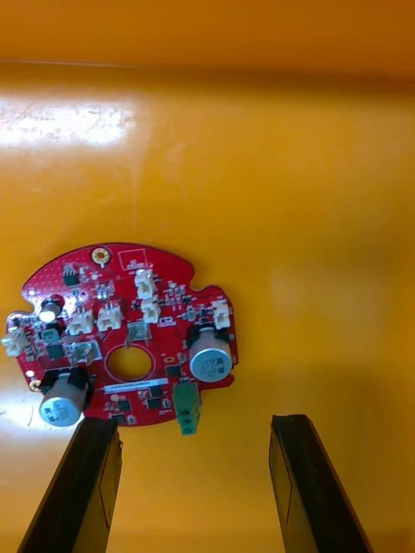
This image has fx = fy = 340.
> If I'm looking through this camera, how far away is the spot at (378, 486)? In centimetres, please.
approx. 17.8 cm
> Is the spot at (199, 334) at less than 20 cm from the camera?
yes
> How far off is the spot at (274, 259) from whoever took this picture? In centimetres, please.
approx. 14.2 cm
